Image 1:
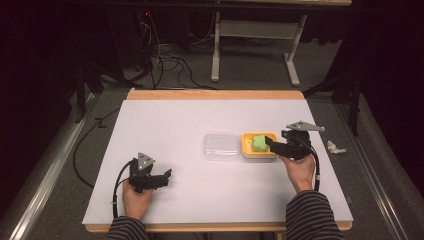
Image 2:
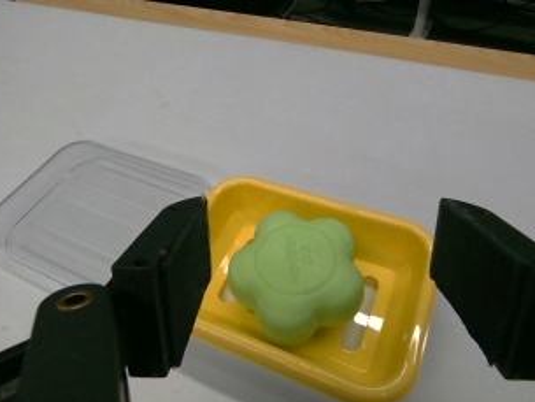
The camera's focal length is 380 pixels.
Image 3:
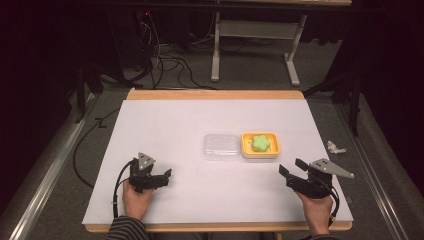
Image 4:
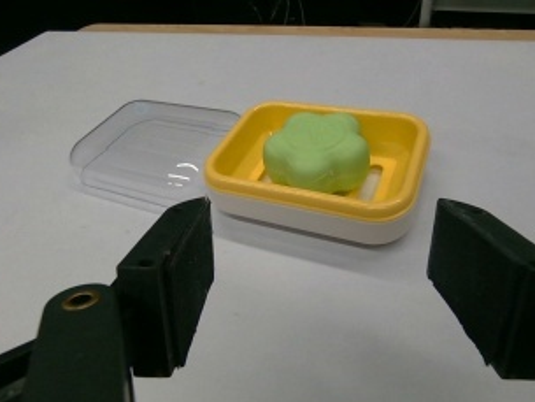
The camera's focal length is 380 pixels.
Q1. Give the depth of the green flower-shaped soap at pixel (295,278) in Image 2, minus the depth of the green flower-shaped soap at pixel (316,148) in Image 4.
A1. -4.9 centimeters

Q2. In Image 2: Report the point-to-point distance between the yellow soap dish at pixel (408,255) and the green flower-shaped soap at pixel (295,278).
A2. 6.7 centimeters

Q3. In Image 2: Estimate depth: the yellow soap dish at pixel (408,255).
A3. 20.2 centimeters

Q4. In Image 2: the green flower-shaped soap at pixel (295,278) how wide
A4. 6.0 centimeters

